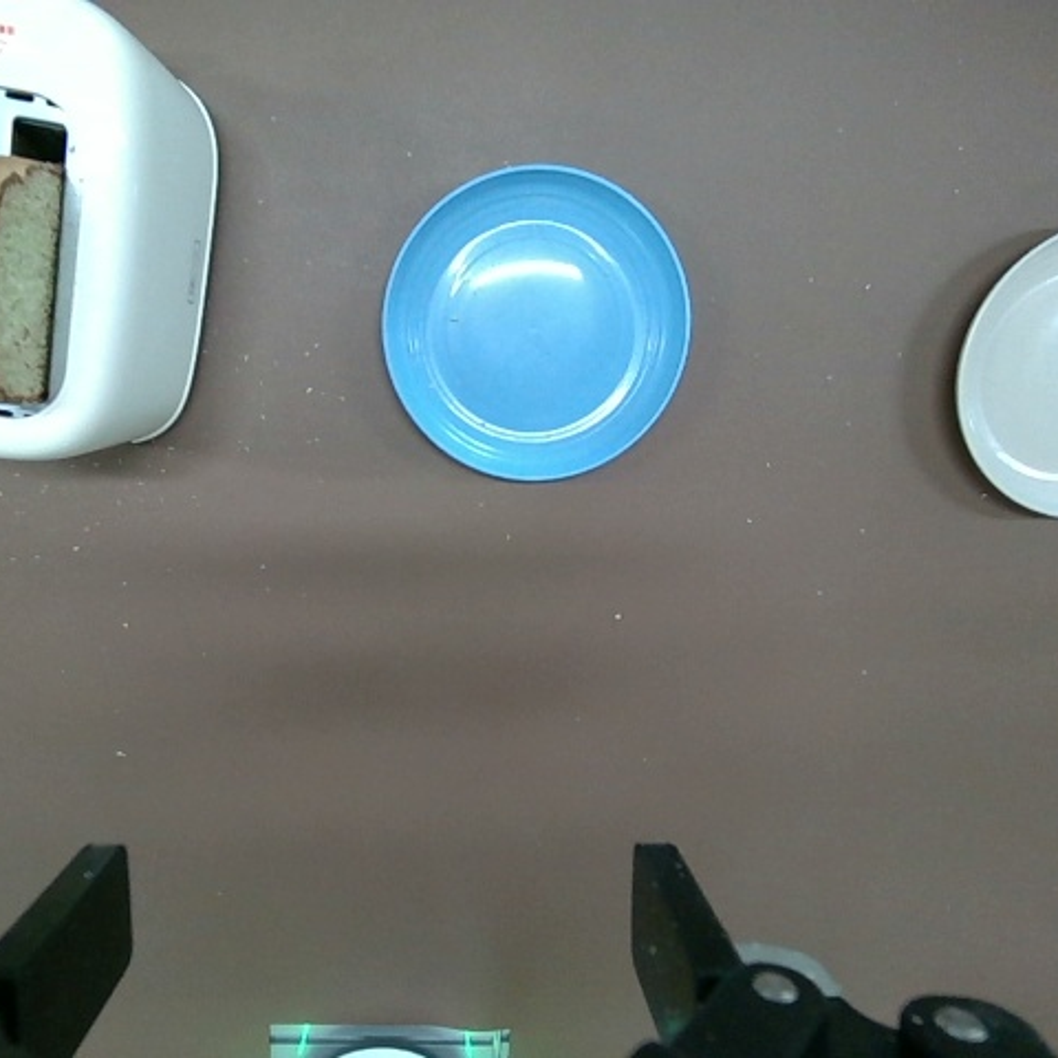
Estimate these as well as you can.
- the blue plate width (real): 0.196 metres
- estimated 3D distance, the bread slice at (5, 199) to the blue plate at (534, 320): 0.326 metres
